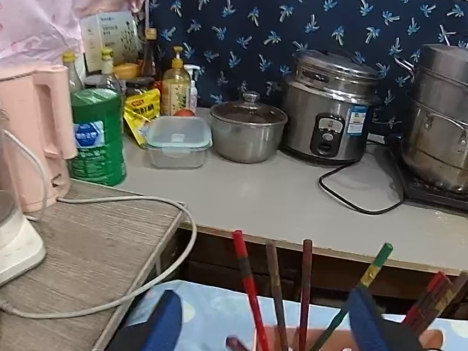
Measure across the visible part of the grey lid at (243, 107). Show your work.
Actual span ≈ 16.8 cm
Edges: (212, 107), (280, 109)
Span in the image = sqrt((280 - 212)^2 + (109 - 107)^2) = 68 px
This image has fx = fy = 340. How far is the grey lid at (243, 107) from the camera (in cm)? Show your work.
Distance = focal length * actual span / span in the image = 340 * 16.8 / 68 = 84.0 cm
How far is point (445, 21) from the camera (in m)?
0.812
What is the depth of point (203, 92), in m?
1.118
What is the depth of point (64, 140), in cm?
46.3
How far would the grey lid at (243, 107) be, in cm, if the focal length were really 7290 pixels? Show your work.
Distance = focal length * actual span / span in the image = 7290 * 16.8 / 68 = 1801.1 cm
